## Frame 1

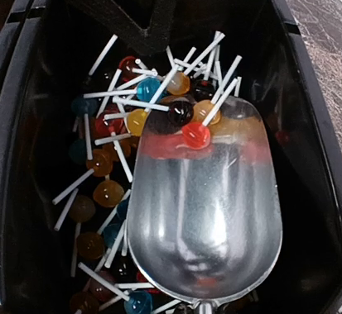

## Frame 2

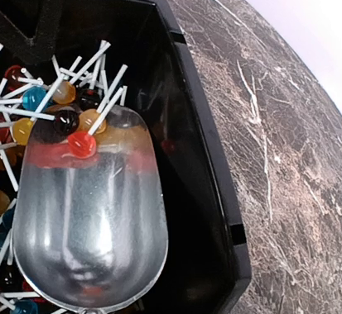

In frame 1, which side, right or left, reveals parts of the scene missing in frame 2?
left
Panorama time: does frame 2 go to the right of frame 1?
yes
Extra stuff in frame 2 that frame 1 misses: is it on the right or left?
right
